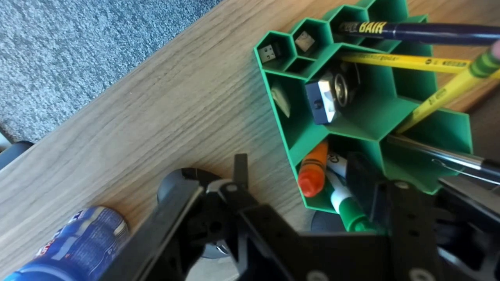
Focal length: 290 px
what depth is the orange crayon at [313, 166] at
1) 16 centimetres
2) 11 centimetres
3) 34 centimetres
4) 23 centimetres
1)

